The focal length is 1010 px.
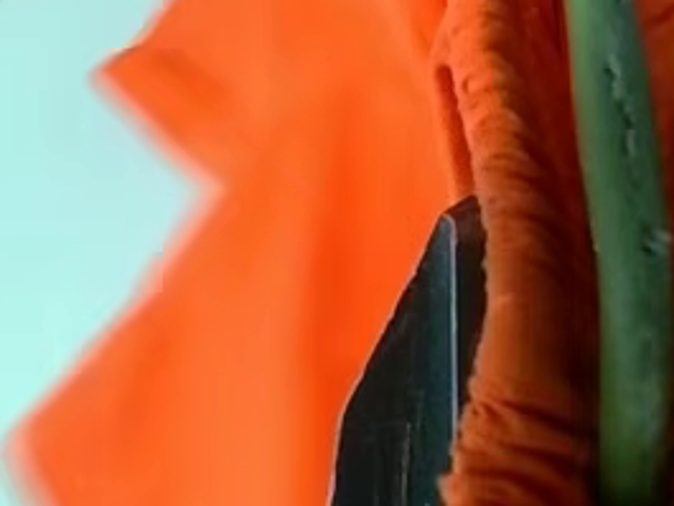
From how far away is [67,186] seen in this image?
0.327 metres

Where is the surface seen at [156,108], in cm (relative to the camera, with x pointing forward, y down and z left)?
(28.7, -4.1, 5.0)

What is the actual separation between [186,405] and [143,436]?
14 millimetres

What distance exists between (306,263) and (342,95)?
0.132ft

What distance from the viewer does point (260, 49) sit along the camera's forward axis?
0.262 meters

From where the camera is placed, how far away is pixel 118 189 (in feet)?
1.021

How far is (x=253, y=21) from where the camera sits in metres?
0.266

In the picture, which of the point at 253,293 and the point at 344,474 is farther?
the point at 253,293

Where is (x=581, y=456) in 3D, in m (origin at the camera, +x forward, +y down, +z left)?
(0.067, 0.014, -0.016)

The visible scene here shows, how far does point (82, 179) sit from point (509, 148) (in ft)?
0.895

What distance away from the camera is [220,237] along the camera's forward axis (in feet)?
0.834

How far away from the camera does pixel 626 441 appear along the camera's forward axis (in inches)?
2.60

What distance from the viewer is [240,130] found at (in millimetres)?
261

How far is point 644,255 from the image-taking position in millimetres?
63

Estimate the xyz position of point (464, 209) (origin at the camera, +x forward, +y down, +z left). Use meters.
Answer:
(0.070, -0.003, -0.009)

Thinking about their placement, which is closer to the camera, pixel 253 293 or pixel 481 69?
pixel 481 69

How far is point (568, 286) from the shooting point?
0.066 meters

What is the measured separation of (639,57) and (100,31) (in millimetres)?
303
